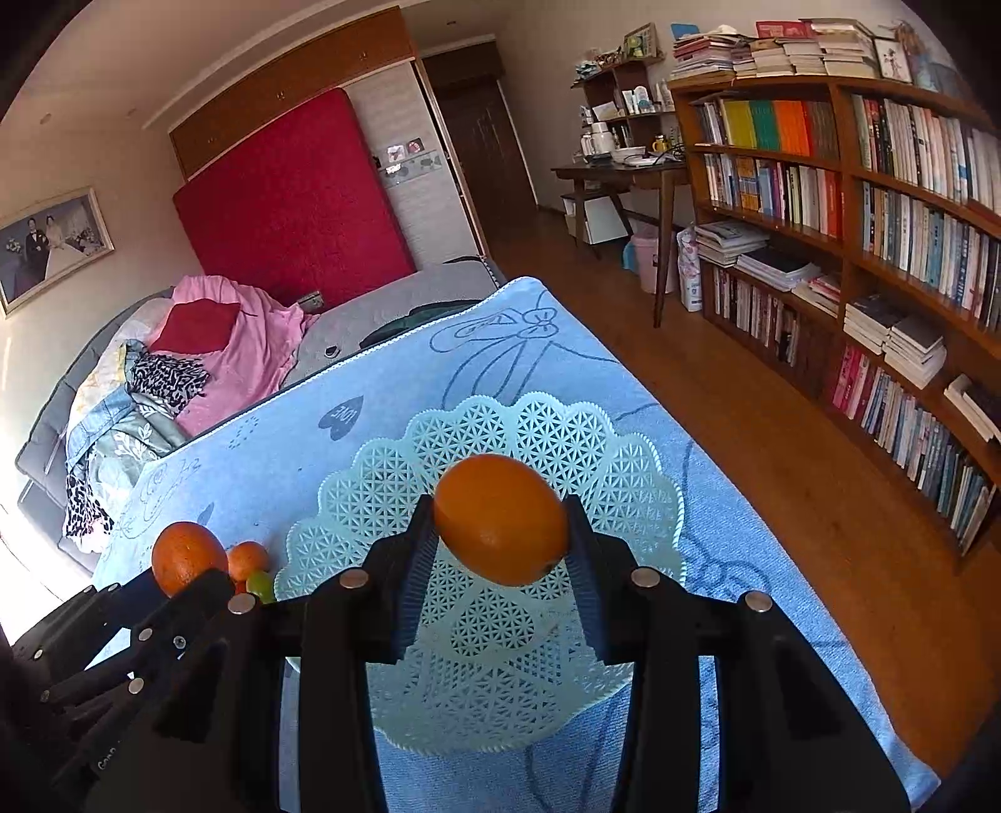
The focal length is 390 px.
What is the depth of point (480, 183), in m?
4.620
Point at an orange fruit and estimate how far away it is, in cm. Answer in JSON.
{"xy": [502, 520], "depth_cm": 10.0}
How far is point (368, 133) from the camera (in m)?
2.438
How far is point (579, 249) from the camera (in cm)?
285.0
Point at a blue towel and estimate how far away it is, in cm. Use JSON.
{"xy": [248, 478], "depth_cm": 38.6}
